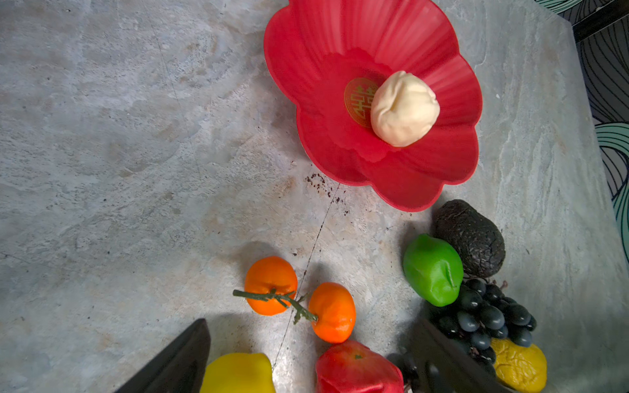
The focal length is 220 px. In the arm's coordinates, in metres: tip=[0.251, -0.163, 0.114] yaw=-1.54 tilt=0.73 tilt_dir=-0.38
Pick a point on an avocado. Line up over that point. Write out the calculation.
Avocado: at (470, 232)
Spot straight below the gripper: (274, 297)
Error right in the image ≈ 0.203 m
Error up in the image ≈ 0.046 m
Image right, in the arm's axes = (cos(yaw), sin(yaw)) = (cos(-1.54), sin(-1.54)) = (0.031, -1.000)
Image up, in the arm's axes = (-sin(yaw), cos(yaw)) = (1.000, 0.031)
Move = error right × image right + error up × image up = 0.203 × (0.031, -1.000) + 0.046 × (1.000, 0.031) = (0.052, -0.202) m
New position = tip + move = (0.251, -0.163) + (0.052, -0.202) = (0.303, -0.365) m
Distance to move = √(0.052² + (-0.202)²) = 0.209 m
Lined up before moving (within 0.02 m)? 0.209 ≥ 0.02, so no
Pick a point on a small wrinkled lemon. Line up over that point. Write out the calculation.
Small wrinkled lemon: at (521, 366)
Spot straight below the gripper: (274, 297)
Error right in the image ≈ 0.258 m
Error up in the image ≈ -0.081 m
Image right, in the arm's axes = (cos(yaw), sin(yaw)) = (cos(-1.54), sin(-1.54)) = (0.031, -1.000)
Image up, in the arm's axes = (-sin(yaw), cos(yaw)) = (1.000, 0.031)
Move = error right × image right + error up × image up = 0.258 × (0.031, -1.000) + (-0.081) × (1.000, 0.031) = (-0.073, -0.261) m
New position = tip + move = (0.251, -0.163) + (-0.073, -0.261) = (0.178, -0.424) m
Distance to move = √((-0.073)² + (-0.261)²) = 0.271 m
Lined up before moving (within 0.02 m)? 0.271 ≥ 0.02, so no
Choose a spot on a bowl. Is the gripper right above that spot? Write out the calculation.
Bowl: at (337, 45)
Spot straight below the gripper: (274, 297)
Error right in the image ≈ 0.075 m
Error up in the image ≈ 0.250 m
Image right, in the arm's axes = (cos(yaw), sin(yaw)) = (cos(-1.54), sin(-1.54)) = (0.031, -1.000)
Image up, in the arm's axes = (-sin(yaw), cos(yaw)) = (1.000, 0.031)
Move = error right × image right + error up × image up = 0.075 × (0.031, -1.000) + 0.250 × (1.000, 0.031) = (0.252, -0.067) m
New position = tip + move = (0.251, -0.163) + (0.252, -0.067) = (0.503, -0.230) m
Distance to move = √(0.252² + (-0.067)²) = 0.261 m
Lined up (within 0.02 m)? 0.261 ≥ 0.02, so no
